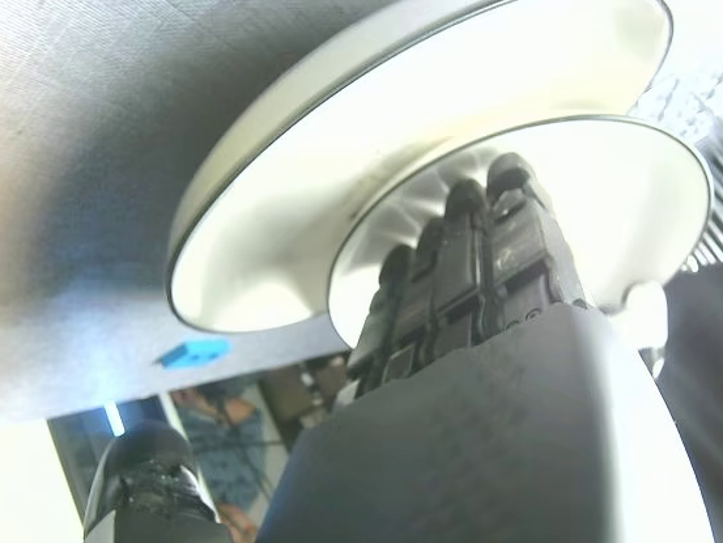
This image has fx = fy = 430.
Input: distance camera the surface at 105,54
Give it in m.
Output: 0.088 meters
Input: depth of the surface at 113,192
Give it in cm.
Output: 12.2 centimeters
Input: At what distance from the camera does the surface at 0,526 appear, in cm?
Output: 41.5 centimeters
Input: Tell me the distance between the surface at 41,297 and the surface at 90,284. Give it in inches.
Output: 0.6 inches
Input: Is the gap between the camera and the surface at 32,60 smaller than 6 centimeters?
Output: no
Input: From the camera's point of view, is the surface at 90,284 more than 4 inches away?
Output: yes
